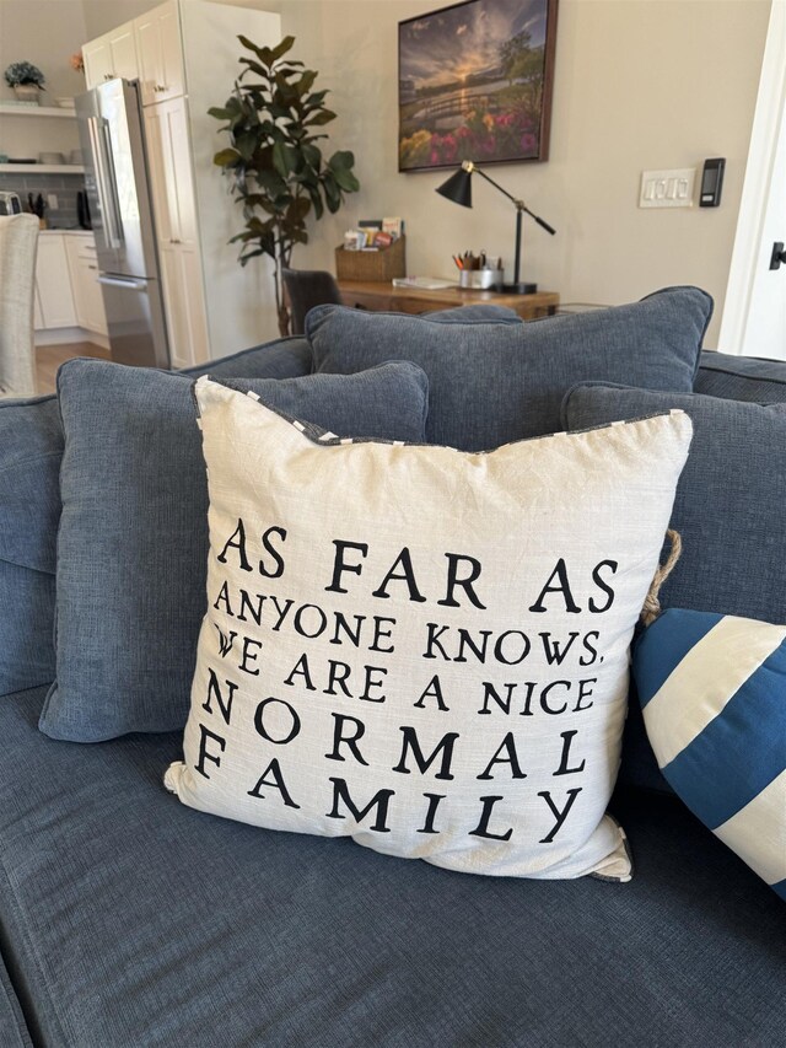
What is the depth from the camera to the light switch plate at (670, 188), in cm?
252.9
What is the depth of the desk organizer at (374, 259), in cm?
364.1
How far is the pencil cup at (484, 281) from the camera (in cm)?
306.2
